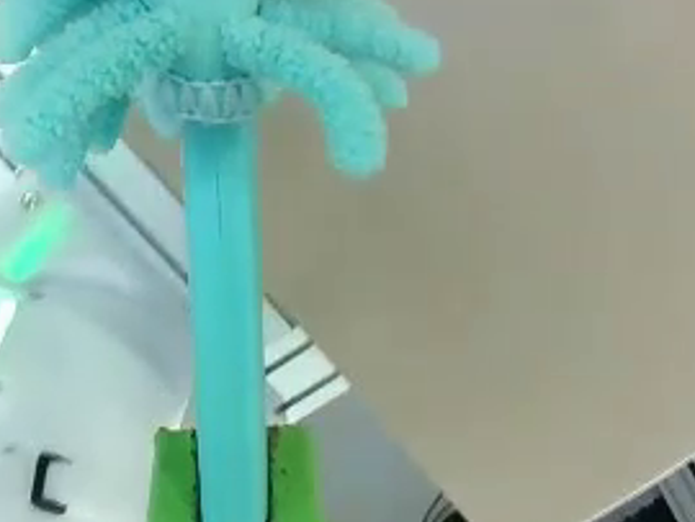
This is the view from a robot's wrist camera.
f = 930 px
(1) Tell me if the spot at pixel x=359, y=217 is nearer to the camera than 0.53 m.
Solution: Yes
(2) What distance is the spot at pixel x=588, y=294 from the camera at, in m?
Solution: 0.403 m
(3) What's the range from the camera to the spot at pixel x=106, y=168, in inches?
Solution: 18.9 in
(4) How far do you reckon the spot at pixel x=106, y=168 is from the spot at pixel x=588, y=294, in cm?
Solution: 25.5 cm
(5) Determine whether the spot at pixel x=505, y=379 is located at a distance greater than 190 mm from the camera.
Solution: Yes
